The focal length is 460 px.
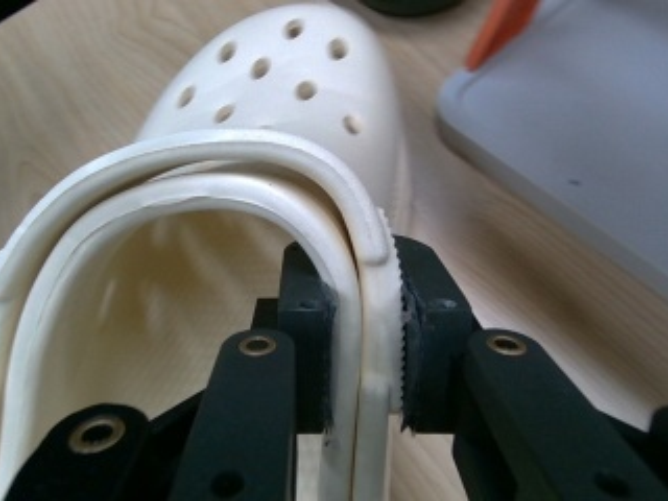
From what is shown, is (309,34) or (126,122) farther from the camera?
(126,122)

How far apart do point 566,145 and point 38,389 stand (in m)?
0.203

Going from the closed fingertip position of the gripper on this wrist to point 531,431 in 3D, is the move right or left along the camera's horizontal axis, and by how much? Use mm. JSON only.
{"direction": "right", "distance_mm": 19}

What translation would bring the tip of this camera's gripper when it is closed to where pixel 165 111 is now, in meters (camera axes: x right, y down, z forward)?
(-0.059, -0.051, 0.031)

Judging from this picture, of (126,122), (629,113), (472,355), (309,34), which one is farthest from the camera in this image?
(126,122)

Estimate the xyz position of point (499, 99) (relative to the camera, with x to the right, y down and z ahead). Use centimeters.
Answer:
(7.6, -6.9, 20.9)

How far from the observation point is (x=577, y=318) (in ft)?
0.565

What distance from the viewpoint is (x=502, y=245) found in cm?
18.9

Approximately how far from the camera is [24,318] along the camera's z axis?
0.086 meters

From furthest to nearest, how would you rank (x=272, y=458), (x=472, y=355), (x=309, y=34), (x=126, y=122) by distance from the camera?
(x=126, y=122), (x=309, y=34), (x=472, y=355), (x=272, y=458)

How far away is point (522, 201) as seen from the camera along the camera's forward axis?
195 millimetres

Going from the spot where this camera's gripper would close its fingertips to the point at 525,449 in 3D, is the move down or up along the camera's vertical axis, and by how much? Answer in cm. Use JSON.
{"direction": "down", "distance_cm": 1.7}

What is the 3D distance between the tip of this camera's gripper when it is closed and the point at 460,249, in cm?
9.2

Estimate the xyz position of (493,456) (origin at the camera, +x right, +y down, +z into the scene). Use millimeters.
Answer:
(23, 29, 65)

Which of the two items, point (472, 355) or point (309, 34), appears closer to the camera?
point (472, 355)

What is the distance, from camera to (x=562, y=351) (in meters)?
0.168

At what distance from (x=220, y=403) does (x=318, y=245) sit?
0.035 meters

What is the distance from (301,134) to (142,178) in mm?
41

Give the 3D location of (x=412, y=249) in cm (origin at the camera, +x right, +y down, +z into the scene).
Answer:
(1.7, 0.0, 9.9)

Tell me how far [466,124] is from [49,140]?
23.4 centimetres

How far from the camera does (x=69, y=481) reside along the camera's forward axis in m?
0.049

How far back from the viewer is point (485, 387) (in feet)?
0.213

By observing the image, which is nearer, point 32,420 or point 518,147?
point 32,420

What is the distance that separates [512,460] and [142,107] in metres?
0.265

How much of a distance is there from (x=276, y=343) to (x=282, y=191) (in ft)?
0.097

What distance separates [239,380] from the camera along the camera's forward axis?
0.063m

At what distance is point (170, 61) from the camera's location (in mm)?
272
